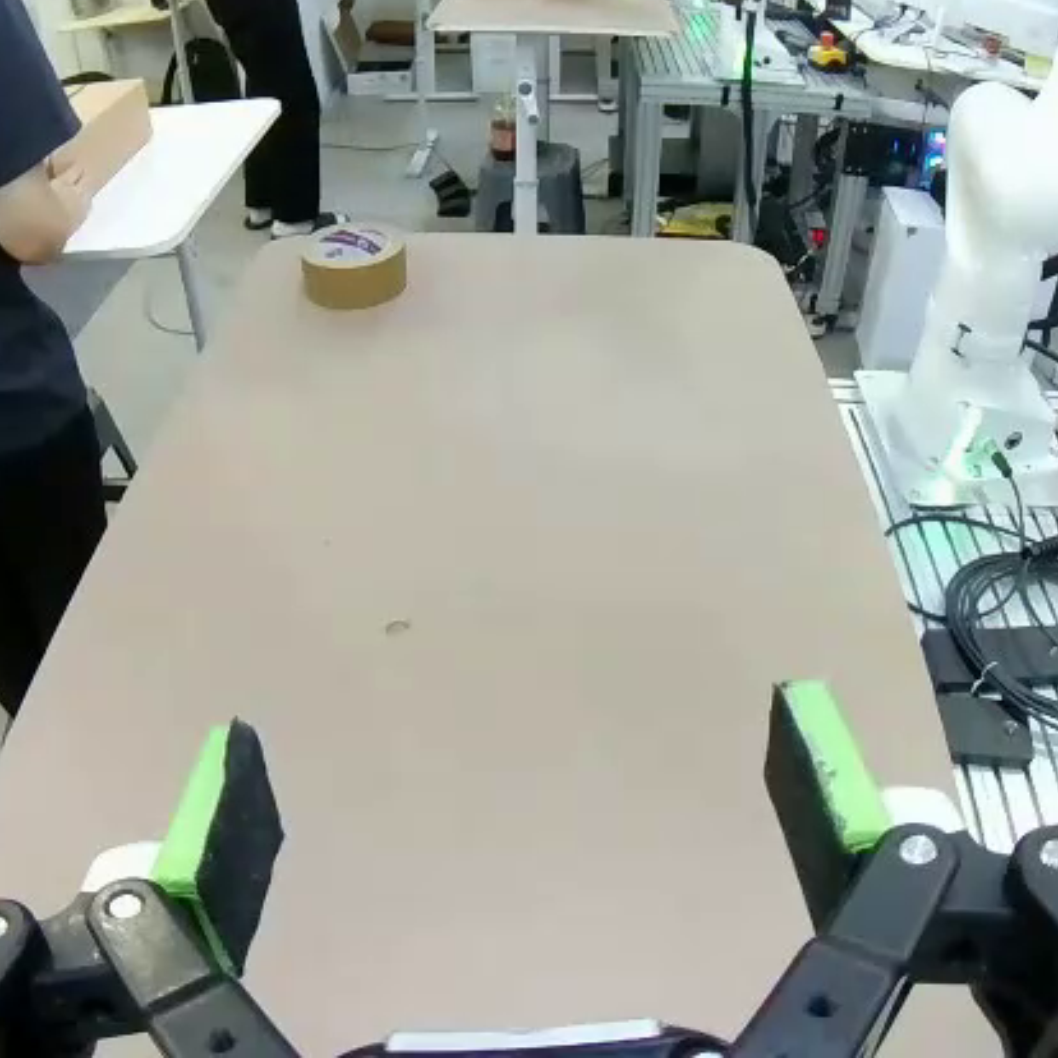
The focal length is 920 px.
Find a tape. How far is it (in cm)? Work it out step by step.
Pixel: (353, 264)
Endpoints: (302, 267), (405, 267)
Size in the image = 405 - 302 = 103 px
Physical size: about 10.4 cm
Distance from the camera = focal length * physical size / size in the image = 920 * 10.4 / 103 = 92.9 cm
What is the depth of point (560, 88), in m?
4.155
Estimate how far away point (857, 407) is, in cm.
101.3
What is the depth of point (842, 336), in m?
2.509
